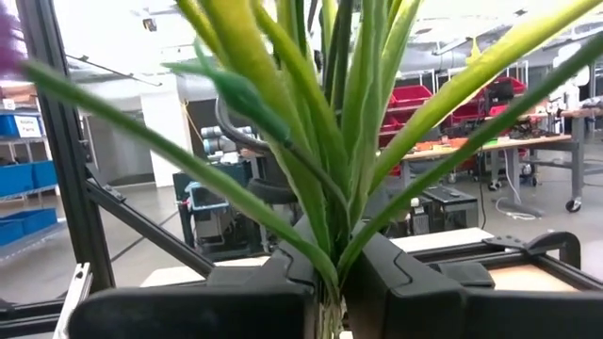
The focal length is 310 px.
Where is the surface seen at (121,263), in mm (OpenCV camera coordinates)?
(-1771, 895, 2944)

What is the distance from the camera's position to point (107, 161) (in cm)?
487.5

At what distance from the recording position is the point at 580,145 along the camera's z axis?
278.7 cm

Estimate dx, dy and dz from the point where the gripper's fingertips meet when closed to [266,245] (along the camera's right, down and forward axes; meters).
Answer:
(-0.324, 0.613, 2.493)

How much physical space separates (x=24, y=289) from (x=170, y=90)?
326.3 cm

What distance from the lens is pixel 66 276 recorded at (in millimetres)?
2785

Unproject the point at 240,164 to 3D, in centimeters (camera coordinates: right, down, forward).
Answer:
(-50.5, -5.7, 248.2)

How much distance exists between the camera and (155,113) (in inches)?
192.04

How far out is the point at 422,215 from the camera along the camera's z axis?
2.073m

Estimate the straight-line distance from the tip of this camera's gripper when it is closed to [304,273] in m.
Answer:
0.047

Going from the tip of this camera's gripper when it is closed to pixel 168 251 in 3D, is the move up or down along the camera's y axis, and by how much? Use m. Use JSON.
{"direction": "down", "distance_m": 0.110}

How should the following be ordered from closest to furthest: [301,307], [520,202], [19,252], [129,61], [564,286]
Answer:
[301,307] < [564,286] < [520,202] < [19,252] < [129,61]

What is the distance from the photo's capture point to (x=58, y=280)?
2.709 metres

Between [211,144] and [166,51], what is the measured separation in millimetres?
2844

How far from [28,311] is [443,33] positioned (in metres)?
5.367

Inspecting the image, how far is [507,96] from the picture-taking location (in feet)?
12.925

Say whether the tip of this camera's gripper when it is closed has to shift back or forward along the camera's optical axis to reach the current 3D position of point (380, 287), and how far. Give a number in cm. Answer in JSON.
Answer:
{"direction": "back", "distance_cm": 4.6}

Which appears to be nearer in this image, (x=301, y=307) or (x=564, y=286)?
(x=301, y=307)

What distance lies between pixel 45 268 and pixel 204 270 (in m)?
3.585

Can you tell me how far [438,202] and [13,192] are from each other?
12.377 ft

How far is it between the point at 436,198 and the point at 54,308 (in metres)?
2.103

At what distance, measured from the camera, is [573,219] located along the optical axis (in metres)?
2.677

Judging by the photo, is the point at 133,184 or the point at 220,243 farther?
the point at 133,184

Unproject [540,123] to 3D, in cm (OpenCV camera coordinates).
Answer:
(239.5, -47.9, 304.2)

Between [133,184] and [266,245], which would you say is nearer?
[266,245]

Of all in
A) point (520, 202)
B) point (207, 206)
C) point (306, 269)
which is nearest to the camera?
point (306, 269)

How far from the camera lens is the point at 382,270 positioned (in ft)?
0.216
